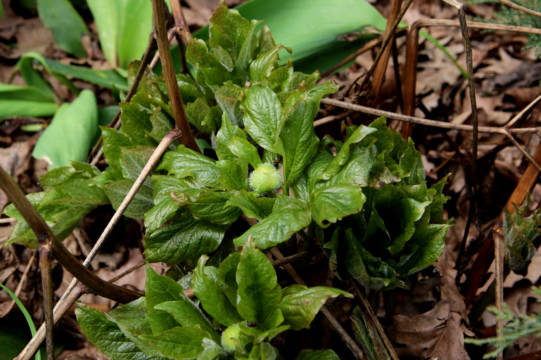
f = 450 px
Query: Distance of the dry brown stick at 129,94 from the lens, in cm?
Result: 54.1 cm.
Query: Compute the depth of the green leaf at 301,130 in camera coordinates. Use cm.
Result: 40.4 cm.
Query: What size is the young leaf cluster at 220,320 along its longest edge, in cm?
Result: 21.6 cm.
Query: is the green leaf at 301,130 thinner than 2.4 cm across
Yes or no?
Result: No.
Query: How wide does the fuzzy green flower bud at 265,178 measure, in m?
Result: 0.028 m.
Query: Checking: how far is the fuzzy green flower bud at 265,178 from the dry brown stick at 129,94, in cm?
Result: 23.1 cm.
